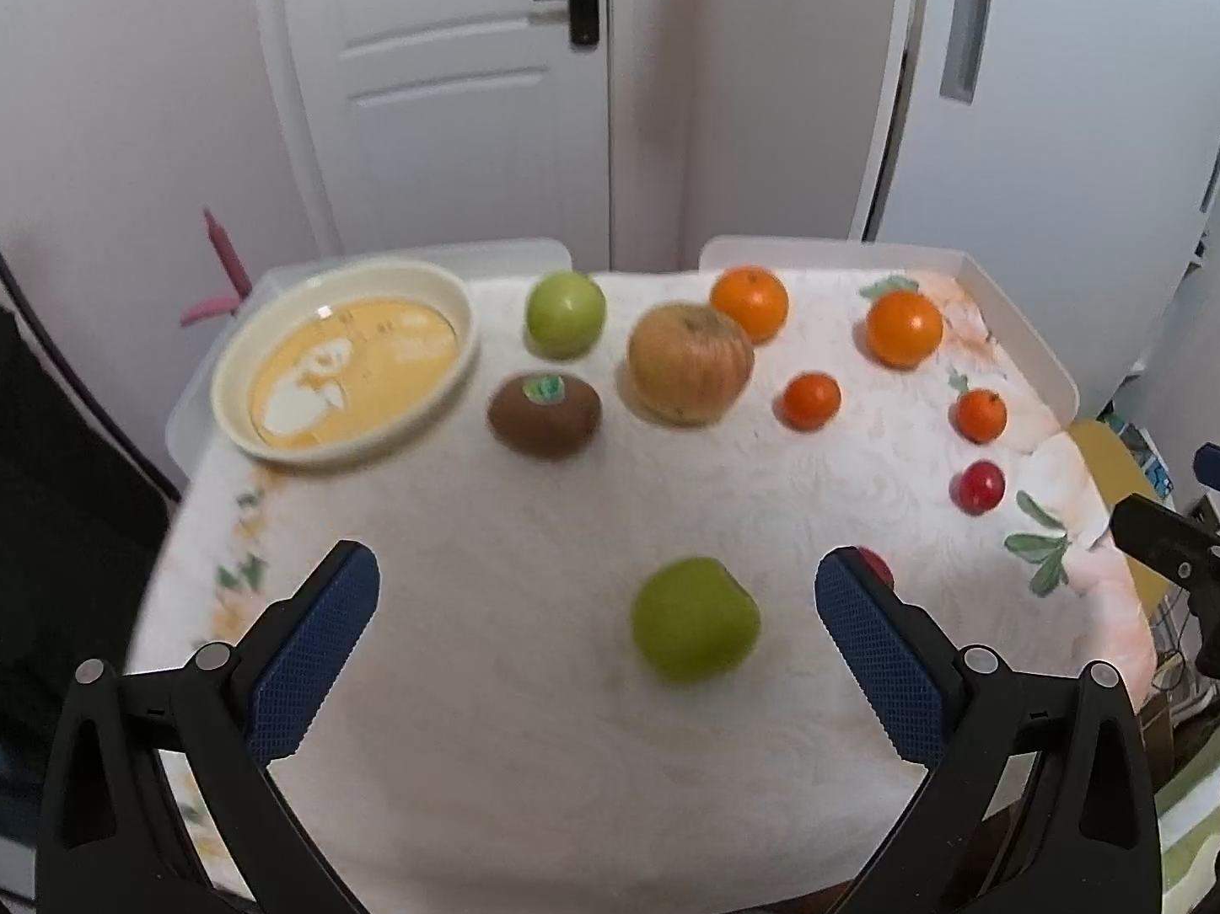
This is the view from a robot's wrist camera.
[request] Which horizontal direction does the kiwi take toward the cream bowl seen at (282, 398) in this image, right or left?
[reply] left
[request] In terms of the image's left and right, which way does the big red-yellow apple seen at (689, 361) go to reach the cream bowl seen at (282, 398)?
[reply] left
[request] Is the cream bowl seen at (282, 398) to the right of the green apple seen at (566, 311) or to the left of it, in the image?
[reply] left
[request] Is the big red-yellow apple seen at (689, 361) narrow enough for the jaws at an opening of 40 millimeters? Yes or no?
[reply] no
